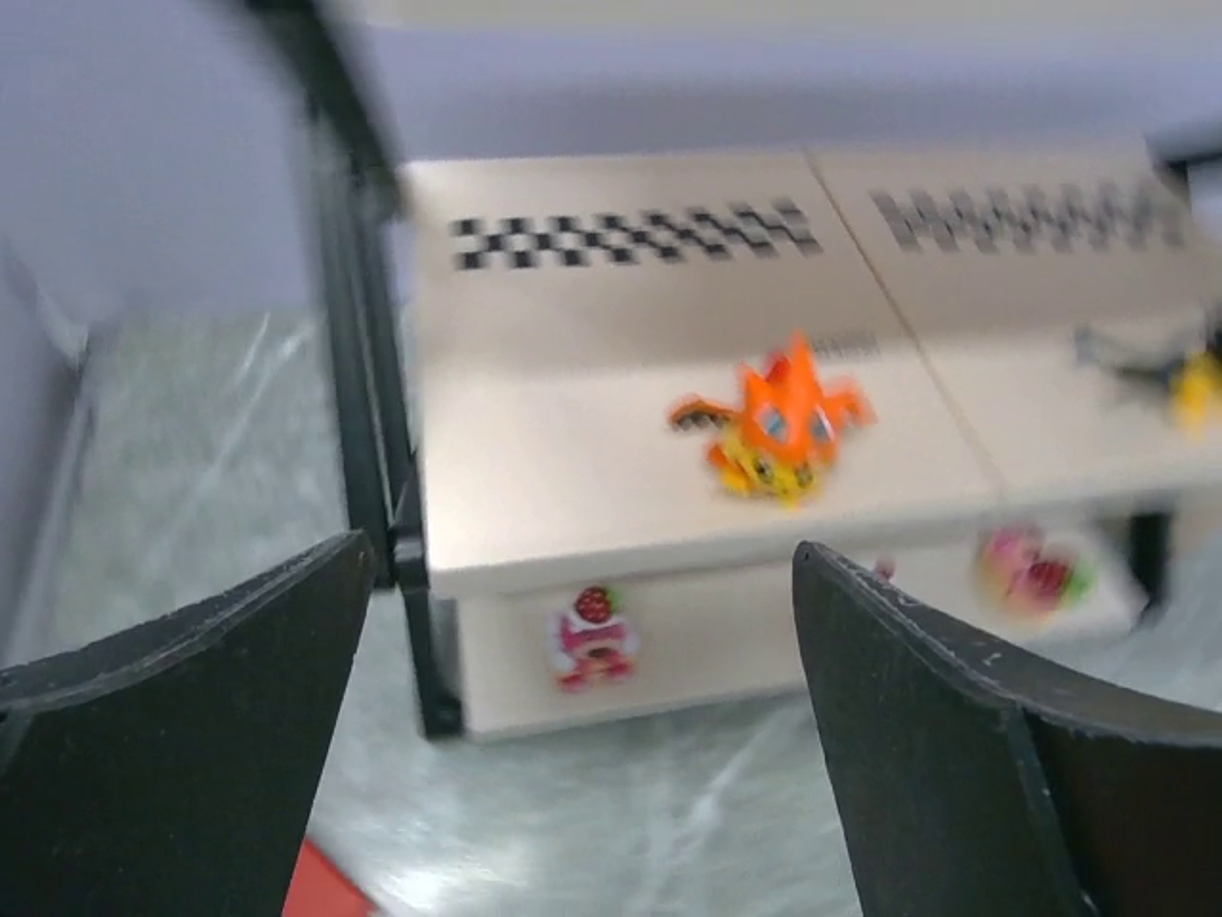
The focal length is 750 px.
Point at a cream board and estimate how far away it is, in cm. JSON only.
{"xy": [558, 367], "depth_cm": 32.4}
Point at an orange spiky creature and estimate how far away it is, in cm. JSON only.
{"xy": [778, 440], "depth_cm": 24.0}
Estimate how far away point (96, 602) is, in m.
0.476
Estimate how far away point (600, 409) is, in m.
0.312
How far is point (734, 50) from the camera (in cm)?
53.1
